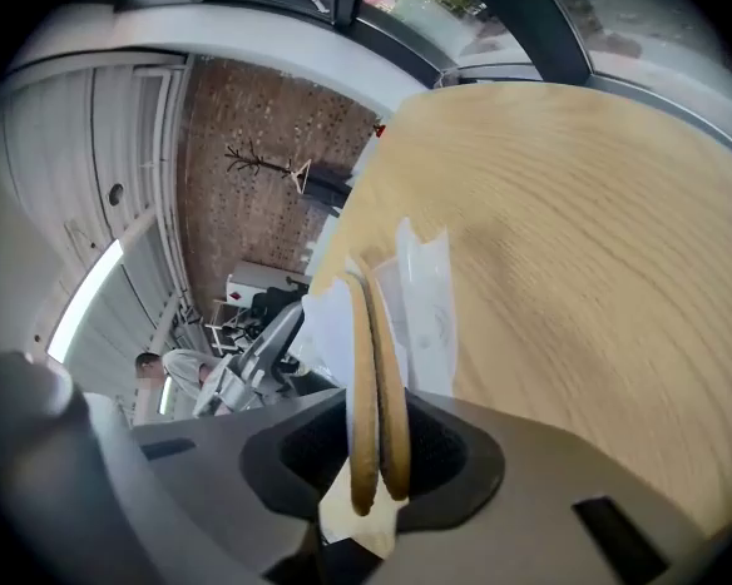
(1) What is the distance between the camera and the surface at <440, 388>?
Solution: 123 millimeters
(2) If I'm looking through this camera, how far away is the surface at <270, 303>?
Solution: 2045 millimeters
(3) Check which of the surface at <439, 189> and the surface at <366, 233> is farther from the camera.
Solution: The surface at <366, 233>
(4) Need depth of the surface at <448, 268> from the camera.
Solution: 130 millimeters
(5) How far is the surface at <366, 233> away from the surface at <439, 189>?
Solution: 145 millimeters
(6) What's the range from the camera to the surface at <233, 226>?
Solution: 2421 millimeters
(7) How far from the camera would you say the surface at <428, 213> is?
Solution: 162 millimeters
